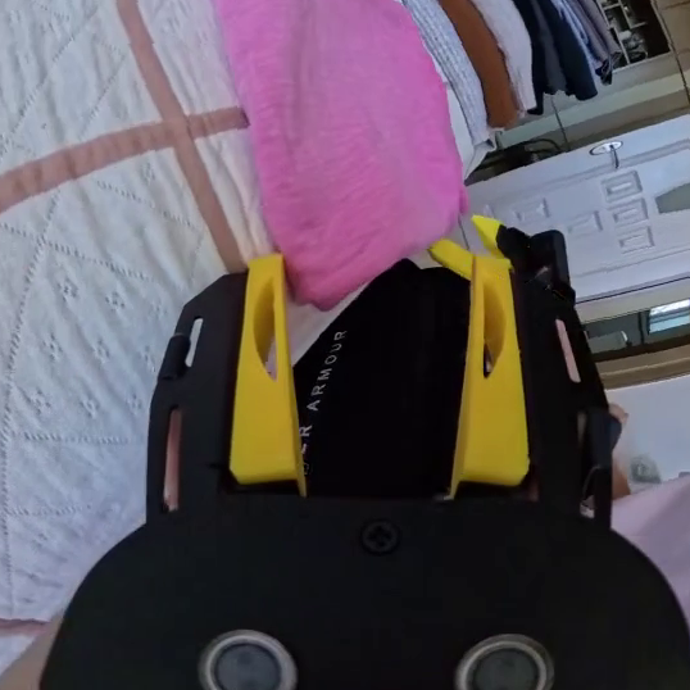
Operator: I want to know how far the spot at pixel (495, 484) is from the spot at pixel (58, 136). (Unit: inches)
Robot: 6.6 in
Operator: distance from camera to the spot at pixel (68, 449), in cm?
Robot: 10.5 cm
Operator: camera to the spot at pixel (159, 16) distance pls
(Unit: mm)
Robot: 113 mm
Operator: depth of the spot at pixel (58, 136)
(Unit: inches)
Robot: 3.6 in
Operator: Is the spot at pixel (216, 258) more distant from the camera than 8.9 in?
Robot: No
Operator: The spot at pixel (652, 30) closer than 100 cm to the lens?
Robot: No
